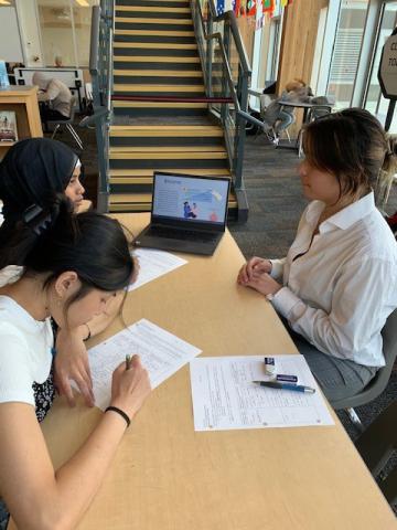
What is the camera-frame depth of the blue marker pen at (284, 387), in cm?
86.4
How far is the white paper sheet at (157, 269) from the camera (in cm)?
143.5
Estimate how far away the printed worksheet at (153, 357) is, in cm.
98.0
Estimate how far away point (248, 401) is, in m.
0.847
